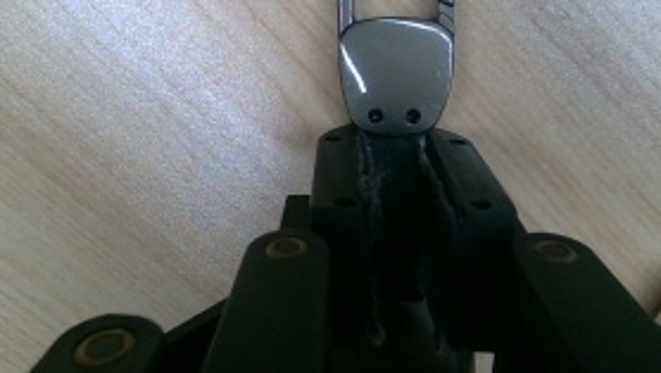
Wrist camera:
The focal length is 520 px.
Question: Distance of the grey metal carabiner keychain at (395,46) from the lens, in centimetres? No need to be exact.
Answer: 8

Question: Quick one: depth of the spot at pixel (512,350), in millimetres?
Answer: 71

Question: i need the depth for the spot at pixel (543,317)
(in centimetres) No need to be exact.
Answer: 6

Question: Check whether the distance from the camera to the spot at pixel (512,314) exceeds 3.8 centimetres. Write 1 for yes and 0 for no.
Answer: 1

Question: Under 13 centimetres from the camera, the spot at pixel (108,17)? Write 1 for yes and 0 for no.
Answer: 1

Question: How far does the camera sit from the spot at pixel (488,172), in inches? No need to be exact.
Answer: 3

